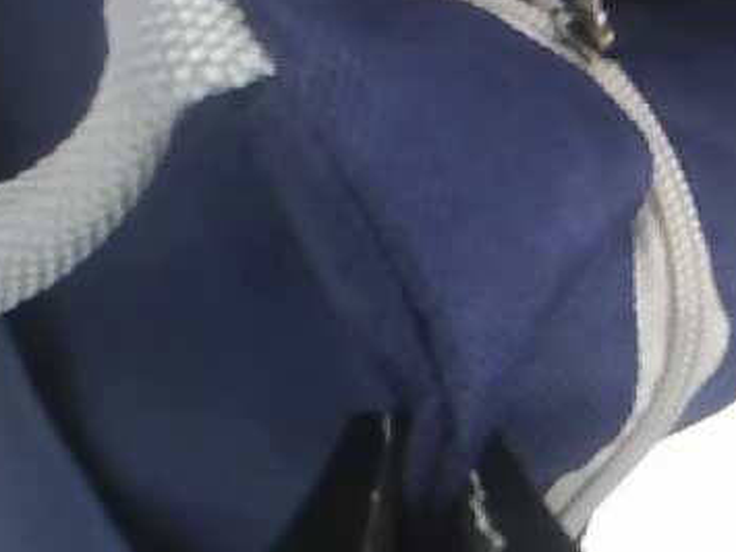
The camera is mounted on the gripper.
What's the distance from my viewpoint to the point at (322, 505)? Depth: 9.5 centimetres.
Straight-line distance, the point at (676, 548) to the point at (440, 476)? About 28.1 centimetres.
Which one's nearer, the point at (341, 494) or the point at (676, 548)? That's the point at (341, 494).
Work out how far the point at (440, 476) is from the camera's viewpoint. The point at (440, 476) sits about 10.1 centimetres away.
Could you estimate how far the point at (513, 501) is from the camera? That's 9.5 centimetres.
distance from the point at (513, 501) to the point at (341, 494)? Best guess: 1.6 centimetres.
